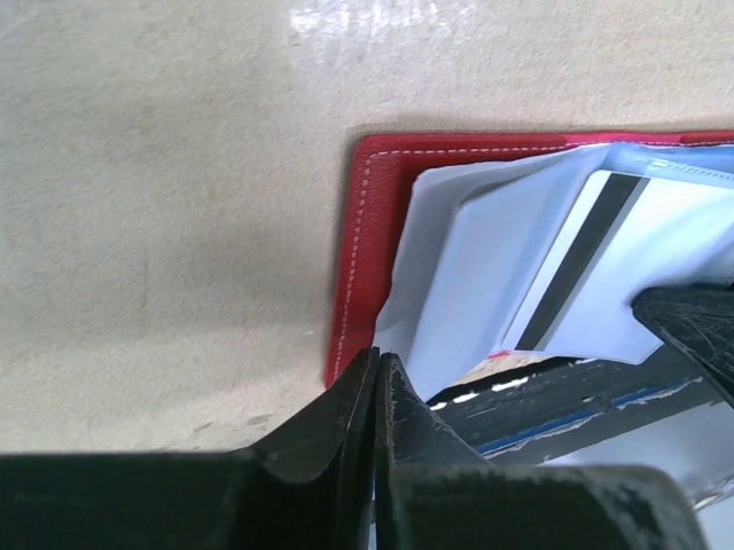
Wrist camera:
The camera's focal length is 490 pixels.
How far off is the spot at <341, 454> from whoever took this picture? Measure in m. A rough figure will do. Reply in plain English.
From where the picture was taken, the spot at <341, 454> is about 0.07 m away.
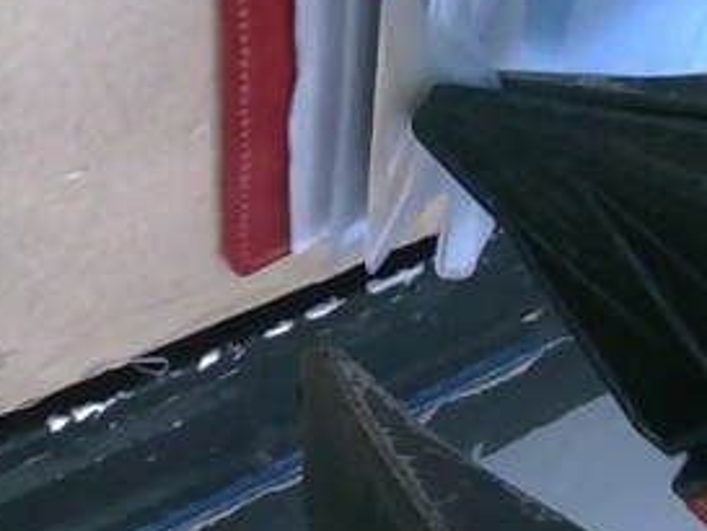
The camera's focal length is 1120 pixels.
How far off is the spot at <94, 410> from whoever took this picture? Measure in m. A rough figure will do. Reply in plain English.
From where the picture was taken, the spot at <94, 410> is about 0.26 m away.
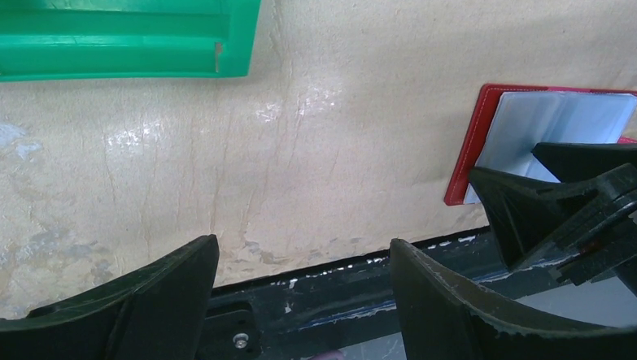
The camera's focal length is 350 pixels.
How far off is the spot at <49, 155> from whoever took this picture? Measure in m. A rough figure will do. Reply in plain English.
From where the picture was taken, the spot at <49, 155> is about 0.20 m away.
